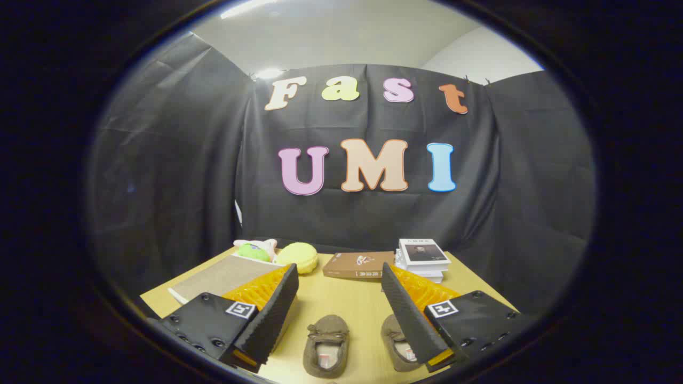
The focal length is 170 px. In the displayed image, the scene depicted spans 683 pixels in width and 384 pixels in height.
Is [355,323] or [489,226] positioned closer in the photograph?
[355,323]

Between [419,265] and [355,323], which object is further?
[419,265]

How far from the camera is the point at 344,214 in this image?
3.261ft

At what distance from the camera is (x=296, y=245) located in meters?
0.69

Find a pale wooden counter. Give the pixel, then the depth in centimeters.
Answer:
[346, 298], 47.3 centimeters

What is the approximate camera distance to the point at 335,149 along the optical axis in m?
0.96

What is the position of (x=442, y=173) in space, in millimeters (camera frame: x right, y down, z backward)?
(575, -172, -915)

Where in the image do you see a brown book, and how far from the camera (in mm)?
[355, 265], 620 mm

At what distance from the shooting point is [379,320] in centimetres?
35.8

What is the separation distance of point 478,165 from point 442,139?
300 mm

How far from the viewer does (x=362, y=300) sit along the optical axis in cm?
46.4

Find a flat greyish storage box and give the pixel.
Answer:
(221, 278)

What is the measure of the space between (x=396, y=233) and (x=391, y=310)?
23.90 inches

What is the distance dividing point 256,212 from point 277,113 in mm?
765

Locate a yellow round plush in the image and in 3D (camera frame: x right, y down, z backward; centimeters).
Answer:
(298, 256), at (-18.0, 25.0, -61.4)

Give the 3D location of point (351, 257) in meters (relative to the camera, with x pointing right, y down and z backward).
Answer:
(0.025, 0.284, -0.704)

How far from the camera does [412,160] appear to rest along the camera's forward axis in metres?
0.93

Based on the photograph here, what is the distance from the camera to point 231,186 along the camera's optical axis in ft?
3.29

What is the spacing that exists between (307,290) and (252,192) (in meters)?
0.82

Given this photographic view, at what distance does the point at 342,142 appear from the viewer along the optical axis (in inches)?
37.43

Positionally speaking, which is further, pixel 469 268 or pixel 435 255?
pixel 469 268
